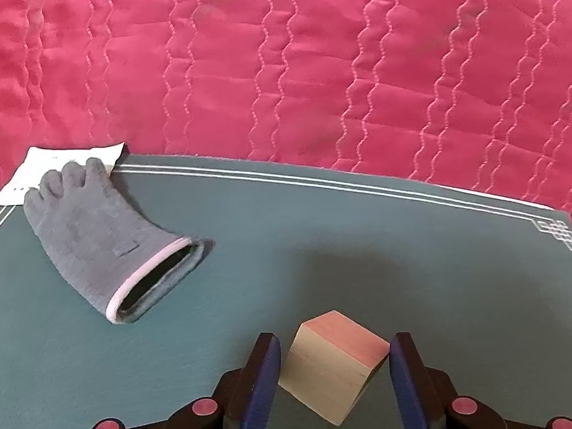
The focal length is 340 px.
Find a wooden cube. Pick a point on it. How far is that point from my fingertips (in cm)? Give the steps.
Where the fingertips would meet: at (336, 340), depth ≈ 13.1 cm
Wooden cube: at (334, 356), depth ≈ 11.0 cm
Forward = object depth − fingertip depth = 11.0 − 13.1 = -2.1 cm
Right of the fingertips ≈ -0.1 cm
Down from the fingertips ≈ 0.0 cm
Total distance = √(forward² + right² + down²) = √((-2.1)² + (-0.1)² + 0.0²) = 2.1 cm
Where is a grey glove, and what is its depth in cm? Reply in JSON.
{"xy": [112, 256], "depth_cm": 19.8}
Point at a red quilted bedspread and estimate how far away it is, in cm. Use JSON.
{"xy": [506, 29], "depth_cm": 29.9}
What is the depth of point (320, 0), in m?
0.27
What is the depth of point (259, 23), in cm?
27.8
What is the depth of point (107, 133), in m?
0.31
